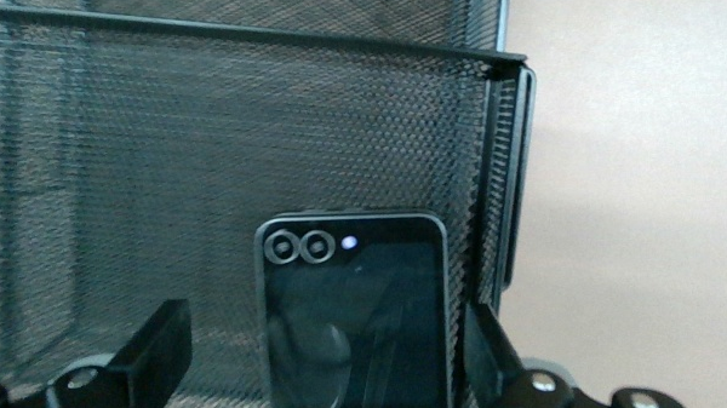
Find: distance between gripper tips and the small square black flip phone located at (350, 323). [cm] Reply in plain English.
The fingertips are 1.6 centimetres from the small square black flip phone located at (350, 323).
